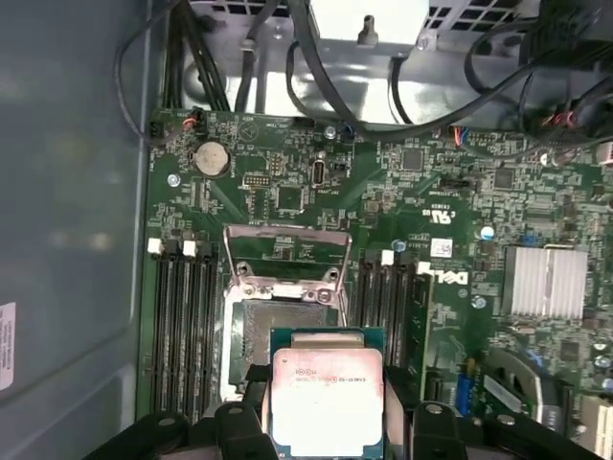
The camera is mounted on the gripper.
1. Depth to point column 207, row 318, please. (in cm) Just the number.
23.7
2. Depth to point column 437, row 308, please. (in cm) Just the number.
24.0
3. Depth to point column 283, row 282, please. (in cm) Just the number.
23.6
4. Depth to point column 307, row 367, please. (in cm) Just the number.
14.4
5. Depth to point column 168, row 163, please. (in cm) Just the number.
23.6
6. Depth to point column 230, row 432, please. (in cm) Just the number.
9.2
